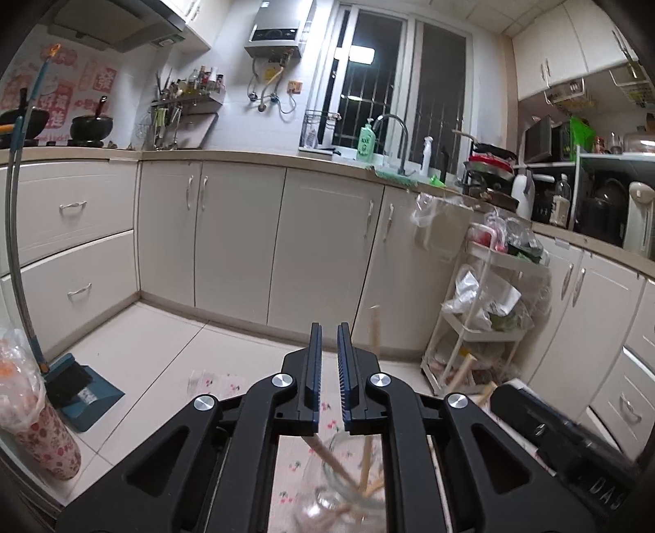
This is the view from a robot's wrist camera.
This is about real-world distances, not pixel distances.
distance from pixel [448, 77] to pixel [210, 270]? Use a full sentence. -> The straight-line distance between pixel [448, 77] and pixel [210, 270] is 195 cm.
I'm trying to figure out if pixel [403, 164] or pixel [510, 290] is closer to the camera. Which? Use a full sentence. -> Comparing pixel [403, 164] with pixel [510, 290], the nearer to the camera is pixel [510, 290].
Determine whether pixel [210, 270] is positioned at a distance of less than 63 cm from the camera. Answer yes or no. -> No
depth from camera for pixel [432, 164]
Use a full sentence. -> The scene depth at pixel [432, 164] is 137 cm.
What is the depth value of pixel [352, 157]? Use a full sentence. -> Pixel [352, 157] appears at a camera distance of 141 cm.
